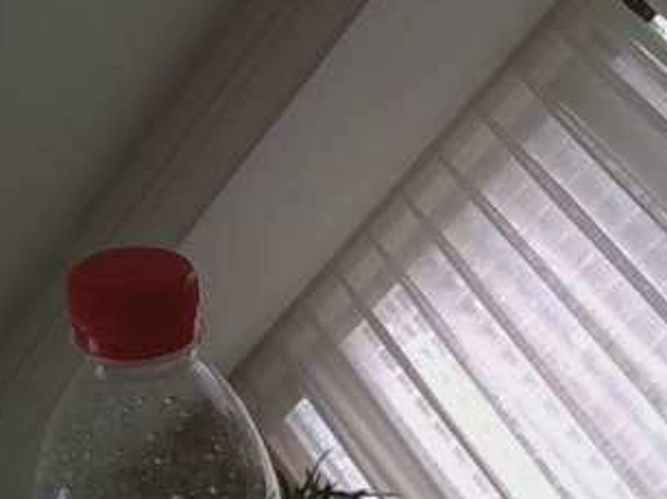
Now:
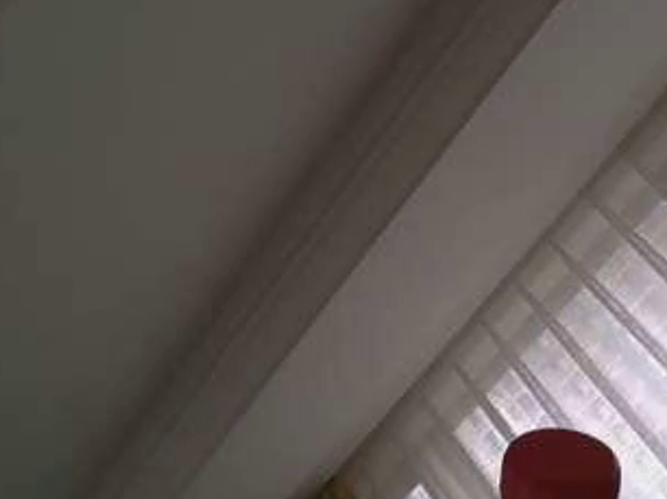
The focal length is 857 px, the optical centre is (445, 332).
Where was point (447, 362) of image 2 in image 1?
[333, 275]
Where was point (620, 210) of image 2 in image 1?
[508, 125]
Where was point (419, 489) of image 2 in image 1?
[304, 402]
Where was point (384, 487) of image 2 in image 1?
[269, 400]
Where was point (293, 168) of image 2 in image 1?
[166, 68]
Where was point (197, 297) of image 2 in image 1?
[65, 202]
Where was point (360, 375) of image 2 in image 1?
[242, 287]
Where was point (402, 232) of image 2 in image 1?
[282, 139]
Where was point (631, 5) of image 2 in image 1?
out of view
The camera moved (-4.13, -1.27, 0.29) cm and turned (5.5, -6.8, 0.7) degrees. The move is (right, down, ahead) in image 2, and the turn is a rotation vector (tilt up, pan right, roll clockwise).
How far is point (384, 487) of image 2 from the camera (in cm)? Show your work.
In image 1: (269, 400)
Lens distortion: small
Without the rotation = (269, 400) rotated by (-5.5, 6.8, -0.7) degrees = (373, 483)
Shift in x = 373 − 384 = -11 px
Pixels from centre = 373 − 445 = -72 px
Depth = (focal length × move right − pixels from centre × move ahead) / shift = (857 × (-4.13) − (-72) × 0.29) / (-11) = (-3539.41 − (-20.88)) / (-11) = -3518.53 / (-11) = 319.9 cm
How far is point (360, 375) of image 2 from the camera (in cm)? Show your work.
In image 1: (242, 287)
Lens distortion: small
Without the rotation = (242, 287) rotated by (-5.5, 6.8, -0.7) degrees = (347, 371)
Shift in x = 347 − 360 = -13 px
Pixels from centre = 347 − 445 = -98 px
Depth = (focal length × move right − pixels from centre × move ahead) / shift = (857 × (-4.13) − (-98) × 0.29) / (-13) = (-3539.41 − (-28.42)) / (-13) = -3510.99 / (-13) = 270.1 cm
